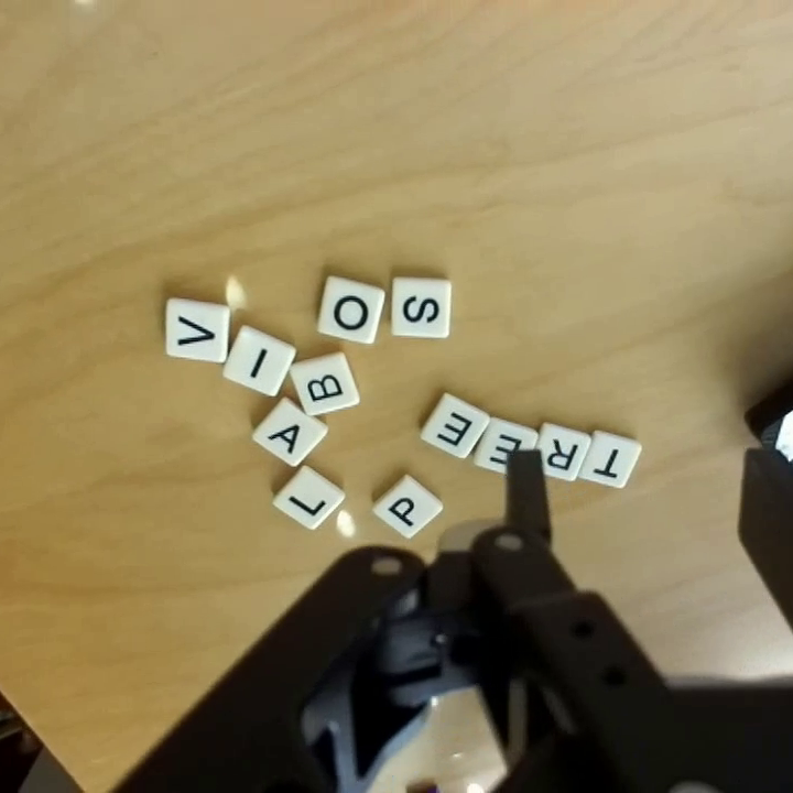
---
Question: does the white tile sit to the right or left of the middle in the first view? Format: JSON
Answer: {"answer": "left"}

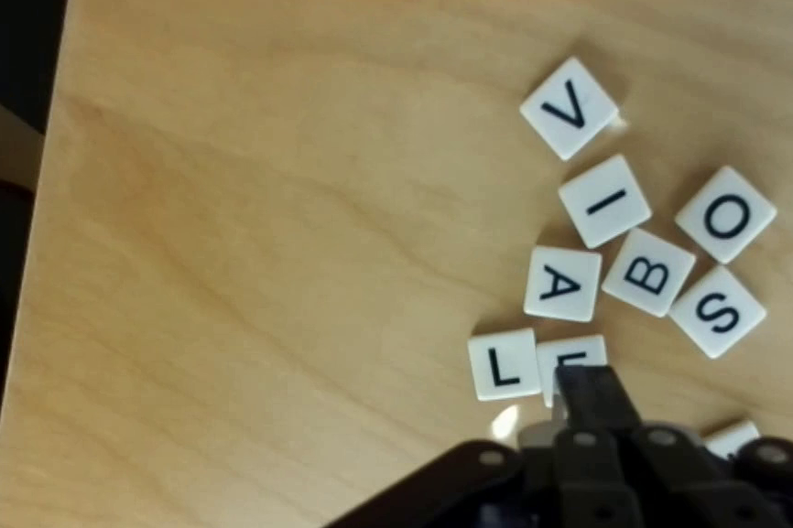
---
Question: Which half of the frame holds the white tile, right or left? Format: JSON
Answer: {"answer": "right"}

